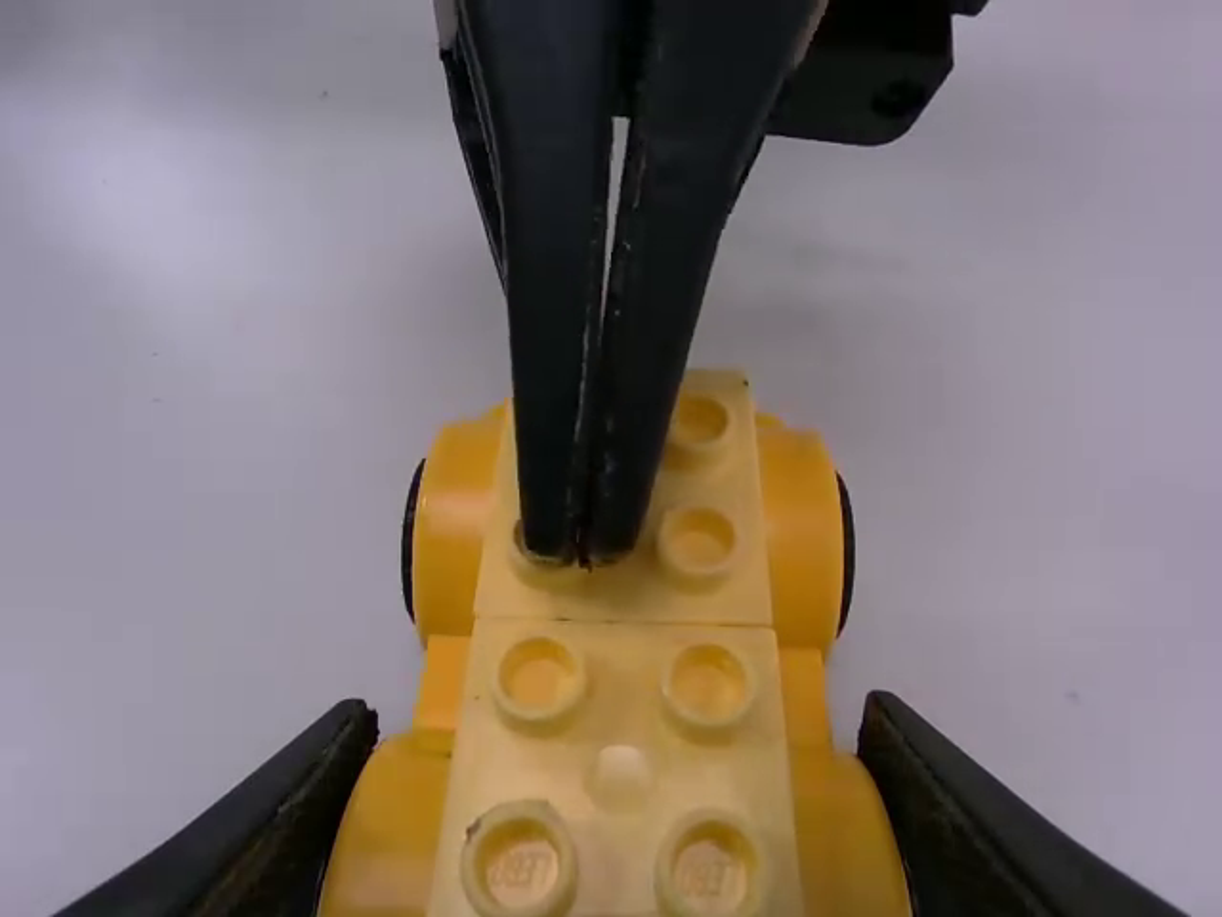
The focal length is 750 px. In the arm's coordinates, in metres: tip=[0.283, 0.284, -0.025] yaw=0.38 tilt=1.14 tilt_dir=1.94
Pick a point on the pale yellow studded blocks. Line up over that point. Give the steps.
Pale yellow studded blocks: at (625, 728)
Going straight down, the gripper lands at: (618, 742)
Offset right in the picture ≈ 0.000 m
Offset up in the picture ≈ -0.010 m
Picture right, in the arm's axes = (cos(yaw), sin(yaw)) = (cos(0.38), sin(0.38)) = (0.929, 0.371)
Picture up, in the arm's axes = (-sin(yaw), cos(yaw)) = (-0.371, 0.929)
Move = offset right · picture right + offset up · picture up = 0.000 · (0.929, 0.371) + (-0.010) · (-0.371, 0.929) = (0.004, -0.009) m
Goal = tip + move = (0.283, 0.284) + (0.004, -0.009) = (0.287, 0.275) m
Distance to move = √(0.004² + (-0.009)²) = 0.010 m
Lined up to begin with (within 0.02 m)? 0.010 < 0.02, so yes
